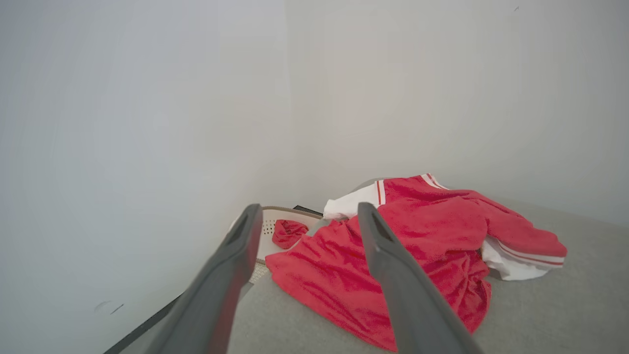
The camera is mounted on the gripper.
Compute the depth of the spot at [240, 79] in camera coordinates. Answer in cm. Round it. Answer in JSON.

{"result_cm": 72}

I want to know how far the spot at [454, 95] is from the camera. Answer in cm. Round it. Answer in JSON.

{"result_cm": 57}

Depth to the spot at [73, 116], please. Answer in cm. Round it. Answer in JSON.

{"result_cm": 47}

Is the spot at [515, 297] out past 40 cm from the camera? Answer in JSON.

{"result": false}

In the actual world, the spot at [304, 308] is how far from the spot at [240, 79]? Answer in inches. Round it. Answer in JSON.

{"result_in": 25}

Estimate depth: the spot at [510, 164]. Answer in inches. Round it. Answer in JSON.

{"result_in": 22}

